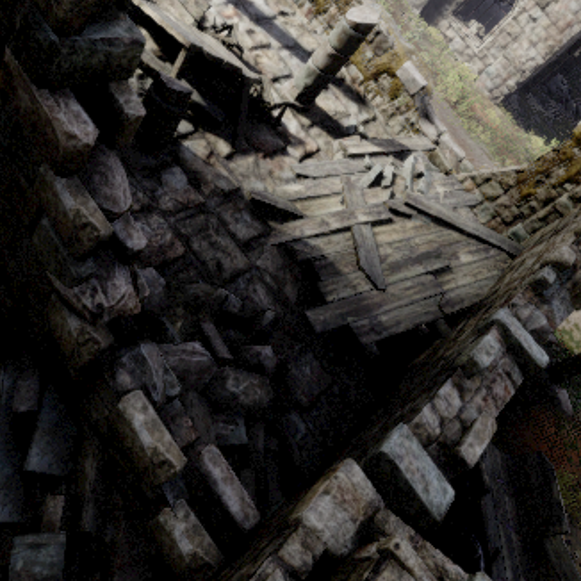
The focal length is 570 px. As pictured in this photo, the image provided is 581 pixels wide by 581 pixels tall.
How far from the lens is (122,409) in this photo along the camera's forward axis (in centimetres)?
434

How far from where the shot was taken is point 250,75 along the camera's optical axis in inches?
358

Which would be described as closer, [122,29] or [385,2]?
[122,29]

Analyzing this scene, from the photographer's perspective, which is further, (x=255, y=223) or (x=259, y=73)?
(x=259, y=73)

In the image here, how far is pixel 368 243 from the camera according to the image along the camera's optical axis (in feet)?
30.4

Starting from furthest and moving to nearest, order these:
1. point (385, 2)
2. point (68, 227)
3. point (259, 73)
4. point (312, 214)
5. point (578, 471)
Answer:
1. point (385, 2)
2. point (578, 471)
3. point (259, 73)
4. point (312, 214)
5. point (68, 227)

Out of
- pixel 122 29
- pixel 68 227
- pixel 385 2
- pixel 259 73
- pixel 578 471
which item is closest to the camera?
pixel 122 29

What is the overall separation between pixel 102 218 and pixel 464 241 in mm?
7743

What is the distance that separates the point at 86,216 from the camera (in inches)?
152

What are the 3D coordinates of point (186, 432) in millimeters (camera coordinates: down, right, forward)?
(1167, -870, 4947)

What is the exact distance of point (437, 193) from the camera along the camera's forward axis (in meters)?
10.8

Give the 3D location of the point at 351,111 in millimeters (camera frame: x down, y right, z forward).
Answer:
(-3919, 1340, 12046)

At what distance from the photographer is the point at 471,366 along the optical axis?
6149 millimetres

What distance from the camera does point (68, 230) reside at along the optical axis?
3946 millimetres

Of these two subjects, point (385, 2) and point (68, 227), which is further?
point (385, 2)

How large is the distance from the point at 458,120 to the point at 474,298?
39.2ft

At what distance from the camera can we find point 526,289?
7.80m

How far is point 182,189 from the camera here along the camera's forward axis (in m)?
8.18

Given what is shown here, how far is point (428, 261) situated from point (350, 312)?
1951mm

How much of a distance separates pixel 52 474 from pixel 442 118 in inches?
679

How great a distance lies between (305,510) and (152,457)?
116cm

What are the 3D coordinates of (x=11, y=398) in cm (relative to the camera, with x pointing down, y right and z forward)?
(86, -229, 486)

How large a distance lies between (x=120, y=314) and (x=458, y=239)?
7370 millimetres
